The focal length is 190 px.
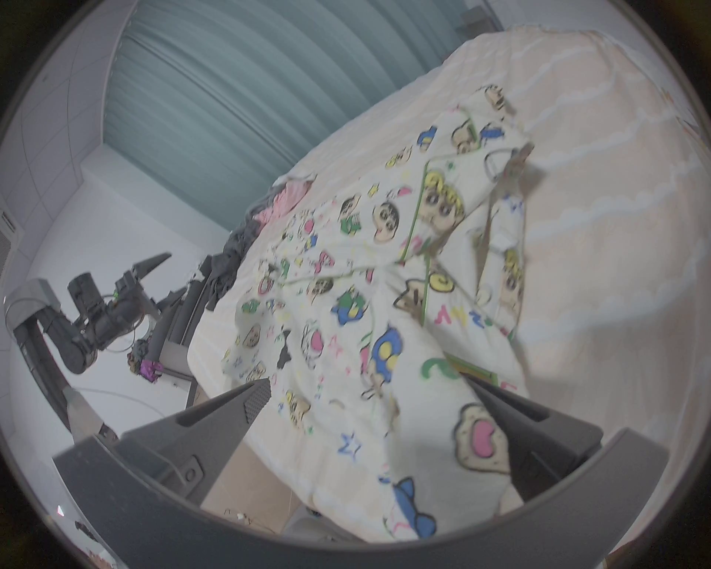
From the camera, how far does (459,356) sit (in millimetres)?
100

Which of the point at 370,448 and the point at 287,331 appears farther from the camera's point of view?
the point at 287,331

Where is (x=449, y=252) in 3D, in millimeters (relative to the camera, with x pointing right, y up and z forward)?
(72, 25, 137)

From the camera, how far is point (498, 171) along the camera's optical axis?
10.3 centimetres

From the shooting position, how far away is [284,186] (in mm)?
584

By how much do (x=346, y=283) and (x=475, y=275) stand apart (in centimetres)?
13.1

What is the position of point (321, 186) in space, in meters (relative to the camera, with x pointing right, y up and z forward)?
(-0.095, 0.280, 0.503)

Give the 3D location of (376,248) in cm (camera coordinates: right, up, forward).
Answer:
(2.3, 3.9, 20.2)

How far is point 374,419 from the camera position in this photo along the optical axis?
12.4 centimetres

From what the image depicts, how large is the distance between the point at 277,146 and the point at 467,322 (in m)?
1.831

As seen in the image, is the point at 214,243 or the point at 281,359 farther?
the point at 214,243

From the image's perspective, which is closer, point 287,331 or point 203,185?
point 287,331

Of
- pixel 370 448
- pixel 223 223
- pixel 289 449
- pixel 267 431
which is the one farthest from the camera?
pixel 223 223

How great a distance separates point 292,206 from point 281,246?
0.237 meters

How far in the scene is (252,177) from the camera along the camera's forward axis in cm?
157.8

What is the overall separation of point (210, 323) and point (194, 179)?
199.3cm

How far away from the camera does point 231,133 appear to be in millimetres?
1178

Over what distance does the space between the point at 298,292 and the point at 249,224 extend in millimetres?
667

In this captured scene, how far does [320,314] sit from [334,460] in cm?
15.0

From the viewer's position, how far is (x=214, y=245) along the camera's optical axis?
218.8cm

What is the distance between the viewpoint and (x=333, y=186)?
1.419 ft

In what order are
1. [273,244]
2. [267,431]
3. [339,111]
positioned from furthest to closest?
[339,111] → [273,244] → [267,431]

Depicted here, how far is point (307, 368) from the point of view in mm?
194
